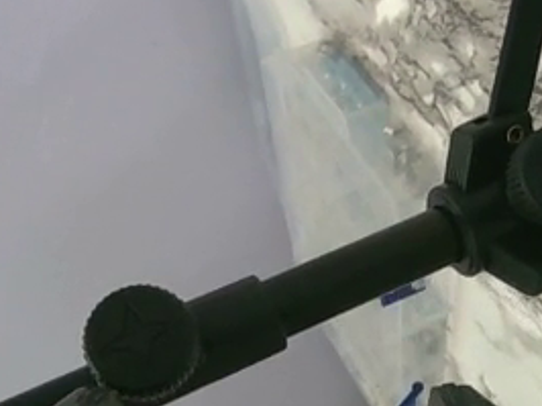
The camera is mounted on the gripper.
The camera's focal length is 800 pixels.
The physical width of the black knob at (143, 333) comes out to 2.1 centimeters.
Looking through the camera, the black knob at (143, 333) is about 15.2 centimeters away.
